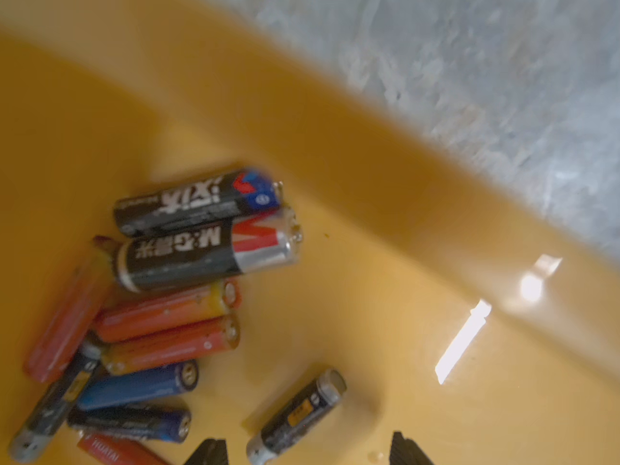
[request] How much should the claw move across and up or down to aim at the dark battery @ (318,398)? Answer in metres.
[reply] 0.002 right; 0.008 up
[request] Is the gripper going to be short of the dark battery @ (318,398) even after moving 0.02 m in the direction it points? True or false?
[reply] false
